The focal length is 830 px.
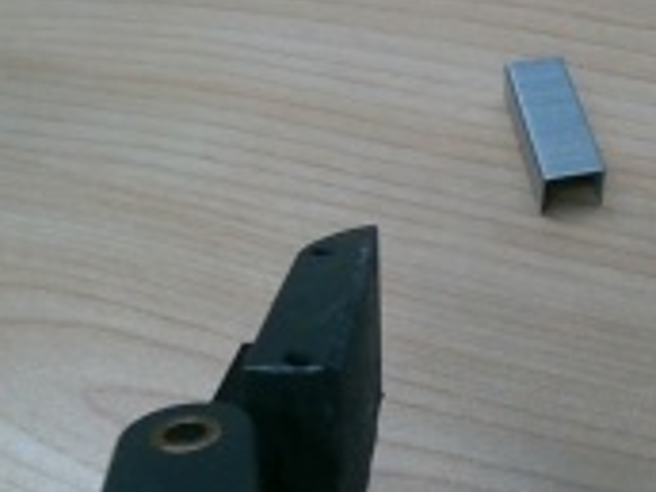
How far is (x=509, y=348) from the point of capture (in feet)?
0.471

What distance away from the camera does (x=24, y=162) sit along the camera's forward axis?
0.195 m

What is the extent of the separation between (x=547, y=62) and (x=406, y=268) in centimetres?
5.6

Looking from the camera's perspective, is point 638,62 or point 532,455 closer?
point 532,455

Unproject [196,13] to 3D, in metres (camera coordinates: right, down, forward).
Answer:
(-0.033, -0.060, 0.221)

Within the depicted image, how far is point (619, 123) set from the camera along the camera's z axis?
173 millimetres

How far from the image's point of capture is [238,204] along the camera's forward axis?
6.95 inches

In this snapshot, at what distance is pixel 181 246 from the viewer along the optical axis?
17.2cm

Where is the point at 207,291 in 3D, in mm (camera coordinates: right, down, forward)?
(-22, 9, 163)

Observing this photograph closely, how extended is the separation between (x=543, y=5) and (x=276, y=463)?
0.163 meters

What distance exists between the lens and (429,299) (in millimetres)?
153

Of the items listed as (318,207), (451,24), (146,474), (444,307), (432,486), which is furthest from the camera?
(451,24)

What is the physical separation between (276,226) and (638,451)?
0.271ft

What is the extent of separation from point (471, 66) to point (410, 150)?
30 millimetres

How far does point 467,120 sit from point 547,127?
0.077 ft

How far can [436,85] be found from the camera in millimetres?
190

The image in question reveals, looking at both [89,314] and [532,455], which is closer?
[532,455]

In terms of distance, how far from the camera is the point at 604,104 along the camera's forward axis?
17.8cm

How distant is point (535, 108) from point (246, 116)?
0.067 metres

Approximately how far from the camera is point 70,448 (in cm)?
14.7

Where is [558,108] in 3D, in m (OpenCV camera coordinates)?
(0.047, -0.028, 0.164)

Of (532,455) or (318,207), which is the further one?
(318,207)

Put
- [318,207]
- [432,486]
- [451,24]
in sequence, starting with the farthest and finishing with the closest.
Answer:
1. [451,24]
2. [318,207]
3. [432,486]
